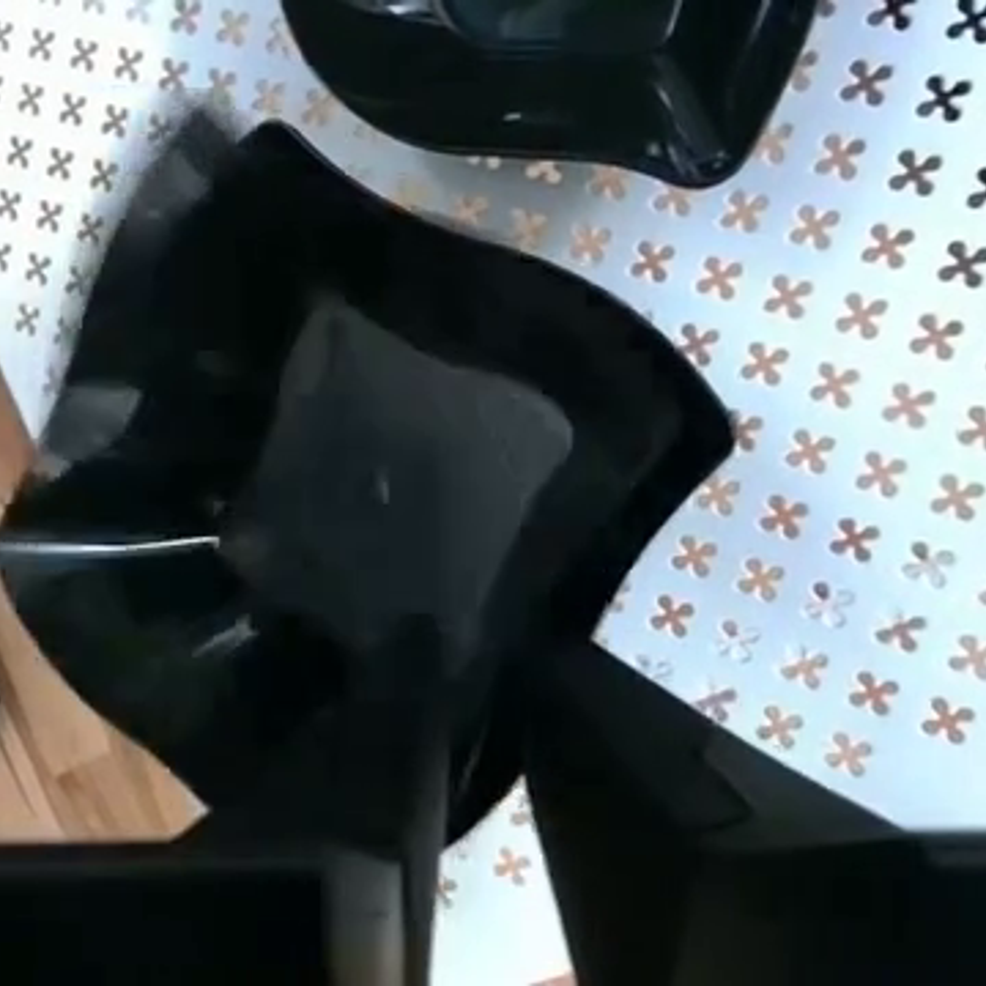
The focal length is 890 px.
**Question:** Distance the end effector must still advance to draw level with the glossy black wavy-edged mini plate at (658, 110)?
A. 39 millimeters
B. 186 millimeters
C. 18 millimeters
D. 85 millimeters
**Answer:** A. 39 millimeters

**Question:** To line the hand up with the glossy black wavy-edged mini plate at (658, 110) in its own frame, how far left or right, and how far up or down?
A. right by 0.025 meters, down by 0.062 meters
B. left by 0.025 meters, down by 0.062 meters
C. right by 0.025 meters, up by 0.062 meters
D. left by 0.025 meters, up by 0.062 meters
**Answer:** C. right by 0.025 meters, up by 0.062 meters

